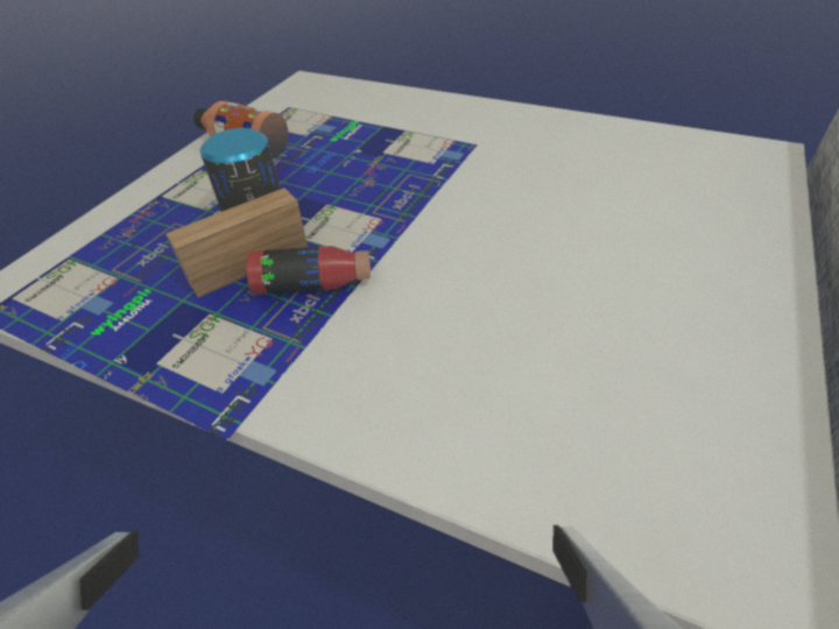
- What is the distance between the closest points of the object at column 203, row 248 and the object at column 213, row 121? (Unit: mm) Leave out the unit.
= 189
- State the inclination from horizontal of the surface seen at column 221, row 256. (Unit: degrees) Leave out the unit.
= 90
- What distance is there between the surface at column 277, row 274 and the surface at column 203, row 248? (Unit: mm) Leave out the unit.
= 81
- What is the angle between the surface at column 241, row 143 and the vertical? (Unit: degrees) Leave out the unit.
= 90
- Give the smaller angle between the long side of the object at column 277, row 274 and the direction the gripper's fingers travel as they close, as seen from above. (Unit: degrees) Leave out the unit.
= 3
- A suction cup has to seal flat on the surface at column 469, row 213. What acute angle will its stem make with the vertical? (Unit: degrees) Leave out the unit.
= 0
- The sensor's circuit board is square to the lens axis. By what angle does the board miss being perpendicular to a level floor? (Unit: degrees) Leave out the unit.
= 45
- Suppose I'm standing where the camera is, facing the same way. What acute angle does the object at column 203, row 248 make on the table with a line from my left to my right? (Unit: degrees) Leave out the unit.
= 36
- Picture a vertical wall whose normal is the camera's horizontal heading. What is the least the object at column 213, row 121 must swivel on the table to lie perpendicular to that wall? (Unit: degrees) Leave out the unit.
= 60
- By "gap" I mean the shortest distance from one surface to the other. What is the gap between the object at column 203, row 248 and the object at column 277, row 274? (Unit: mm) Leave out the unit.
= 8
